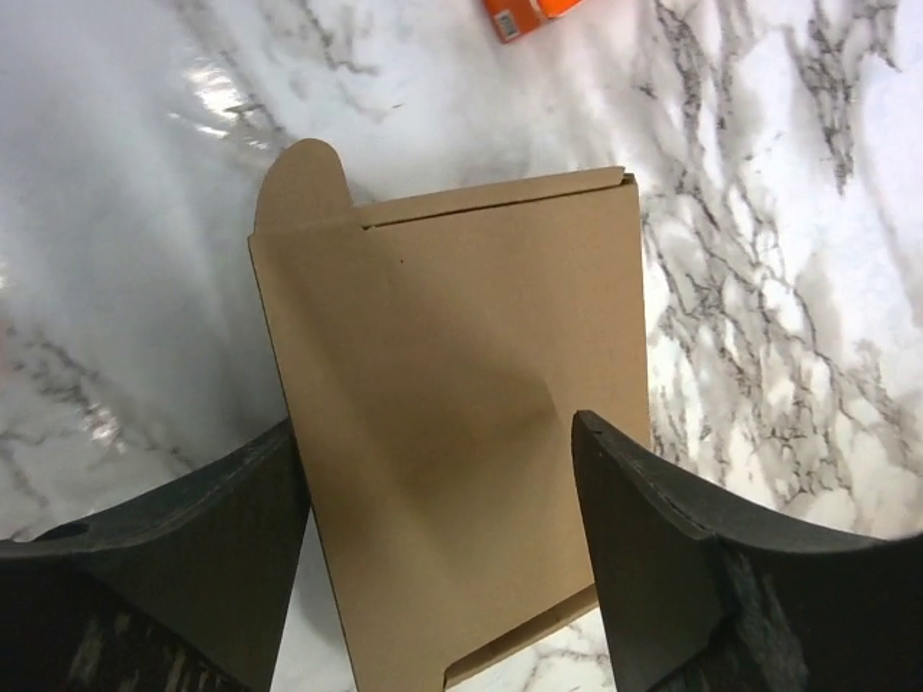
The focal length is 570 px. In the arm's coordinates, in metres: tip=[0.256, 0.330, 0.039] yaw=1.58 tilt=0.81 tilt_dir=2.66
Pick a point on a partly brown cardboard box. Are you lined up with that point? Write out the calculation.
Partly brown cardboard box: at (447, 325)
Spot straight below the gripper: (442, 423)
Error right in the image ~ -0.003 m
Error up in the image ~ 0.027 m
Image right, in the arm's axes = (cos(yaw), sin(yaw)) = (cos(1.58), sin(1.58)) = (-0.009, 1.000)
Image up, in the arm's axes = (-sin(yaw), cos(yaw)) = (-1.000, -0.009)
Move = error right * image right + error up * image up = -0.003 * (-0.009, 1.000) + 0.027 * (-1.000, -0.009) = (-0.027, -0.003) m
Target = tip + move = (0.256, 0.330) + (-0.027, -0.003) = (0.229, 0.327) m
Length of the move = sqrt((-0.027)**2 + (-0.003)**2) = 0.027 m
Lined up (within 0.02 m)? 0.027 >= 0.02, so no
